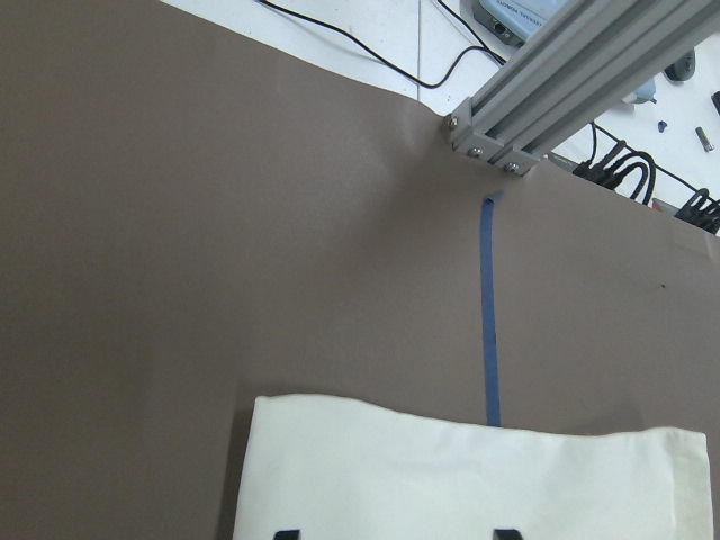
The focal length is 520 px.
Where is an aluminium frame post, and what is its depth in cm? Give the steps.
Pixel: (561, 78)
Edge pixels: (547, 21), (609, 107)
Apparent size = sqrt((609 - 547)^2 + (107 - 21)^2) = 106 px
True size: about 6.6 cm
Distance from the camera = focal length * true size / apparent size = 520 * 6.6 / 106 = 32.4 cm
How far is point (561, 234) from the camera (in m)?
0.400
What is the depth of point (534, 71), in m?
0.303
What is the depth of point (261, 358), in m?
0.256
